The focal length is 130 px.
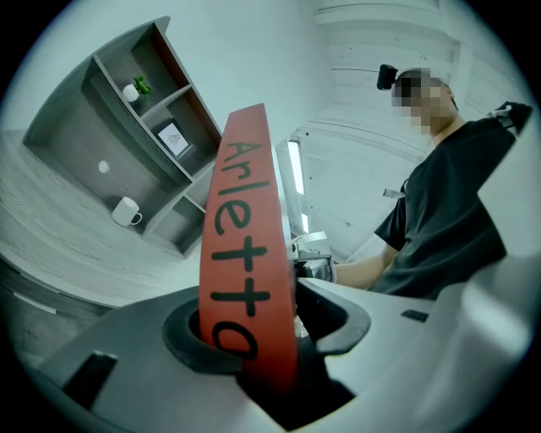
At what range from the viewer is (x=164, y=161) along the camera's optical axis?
0.43 metres

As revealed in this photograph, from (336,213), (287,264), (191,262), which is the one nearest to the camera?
(287,264)

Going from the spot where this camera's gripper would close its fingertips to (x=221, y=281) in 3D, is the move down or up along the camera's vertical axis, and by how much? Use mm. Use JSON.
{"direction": "up", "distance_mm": 19}

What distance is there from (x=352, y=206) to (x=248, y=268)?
3.09 metres

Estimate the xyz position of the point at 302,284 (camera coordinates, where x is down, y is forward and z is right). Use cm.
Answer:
(5.3, 9.2, 2.5)

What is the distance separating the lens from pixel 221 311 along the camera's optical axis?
56 millimetres

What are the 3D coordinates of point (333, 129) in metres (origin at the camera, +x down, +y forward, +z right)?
(-1.337, 1.607, 0.957)

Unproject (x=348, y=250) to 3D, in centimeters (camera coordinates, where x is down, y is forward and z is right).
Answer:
(115.5, 392.2, 268.5)

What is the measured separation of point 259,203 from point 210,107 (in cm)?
71.6

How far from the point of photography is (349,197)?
2414 millimetres

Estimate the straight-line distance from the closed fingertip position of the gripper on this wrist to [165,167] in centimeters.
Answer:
64.7

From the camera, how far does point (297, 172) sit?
221.9cm

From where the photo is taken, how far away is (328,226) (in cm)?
375.1

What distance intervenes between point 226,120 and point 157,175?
1.442ft

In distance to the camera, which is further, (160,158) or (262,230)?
(160,158)

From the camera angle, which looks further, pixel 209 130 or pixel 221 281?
pixel 209 130

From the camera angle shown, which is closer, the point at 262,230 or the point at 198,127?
the point at 262,230

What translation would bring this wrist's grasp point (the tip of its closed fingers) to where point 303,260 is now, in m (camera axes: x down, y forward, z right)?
(0.021, 0.098, 0.049)

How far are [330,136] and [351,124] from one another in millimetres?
392

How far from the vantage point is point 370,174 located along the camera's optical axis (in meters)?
1.73

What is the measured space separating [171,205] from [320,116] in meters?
2.18

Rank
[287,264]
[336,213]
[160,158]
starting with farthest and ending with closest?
[336,213]
[160,158]
[287,264]

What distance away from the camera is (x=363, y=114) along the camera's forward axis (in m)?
1.14

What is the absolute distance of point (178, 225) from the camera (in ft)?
2.10

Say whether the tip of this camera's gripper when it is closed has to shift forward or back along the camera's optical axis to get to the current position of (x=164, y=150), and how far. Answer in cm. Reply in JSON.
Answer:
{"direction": "forward", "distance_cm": 23.7}

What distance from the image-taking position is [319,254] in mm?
230

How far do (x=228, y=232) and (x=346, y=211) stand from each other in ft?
10.80
